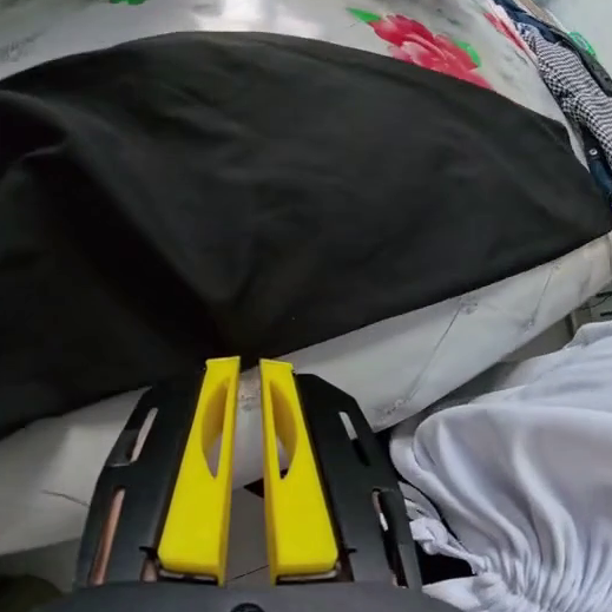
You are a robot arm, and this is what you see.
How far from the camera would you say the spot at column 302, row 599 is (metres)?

0.041 m

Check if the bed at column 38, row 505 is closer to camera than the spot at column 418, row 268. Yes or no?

yes

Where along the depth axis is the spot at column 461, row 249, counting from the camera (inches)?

10.4 in

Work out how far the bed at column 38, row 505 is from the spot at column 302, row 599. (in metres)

0.179 m

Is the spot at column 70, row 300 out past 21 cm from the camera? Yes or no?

no

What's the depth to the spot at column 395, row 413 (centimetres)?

22.6 cm

